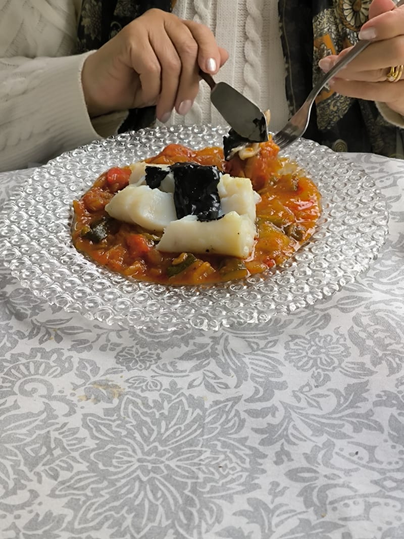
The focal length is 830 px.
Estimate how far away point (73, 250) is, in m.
0.623
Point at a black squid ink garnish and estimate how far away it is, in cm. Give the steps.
Pixel: (196, 191)
Edges: (186, 162), (208, 220)
Span in the image = √((208 - 186)² + (220 - 162)²) = 62 px
Physical span ≈ 4.7 cm
Depth = focal length · physical span / span in the image = 830 · 4.7 / 62 = 62.9 cm
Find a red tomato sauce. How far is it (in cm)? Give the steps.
Pixel: (155, 265)
Edges: (73, 240), (319, 203)
Span in the image = √((319 - 73)² + (240 - 203)²) = 249 px
Physical span ≈ 19.2 cm
Depth = focal length · physical span / span in the image = 830 · 19.2 / 249 = 64.0 cm
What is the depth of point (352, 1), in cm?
85.3
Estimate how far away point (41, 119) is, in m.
0.818
